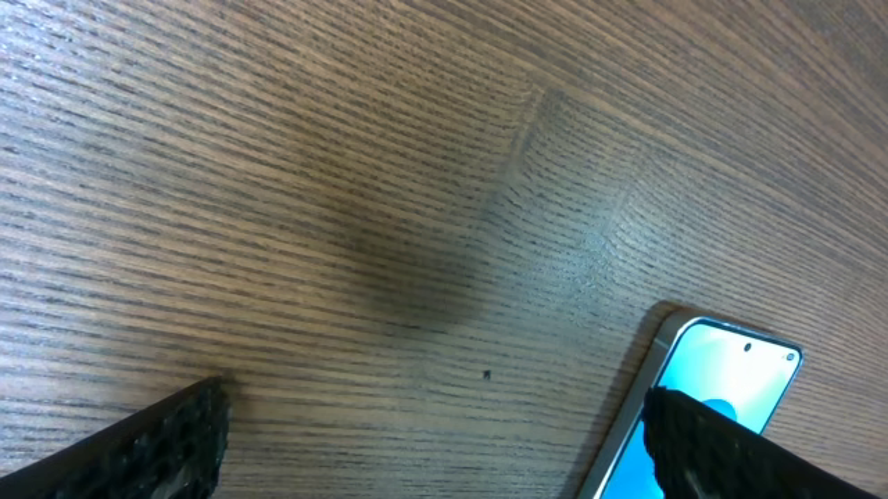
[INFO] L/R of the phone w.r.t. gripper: right
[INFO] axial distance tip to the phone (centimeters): 4.6
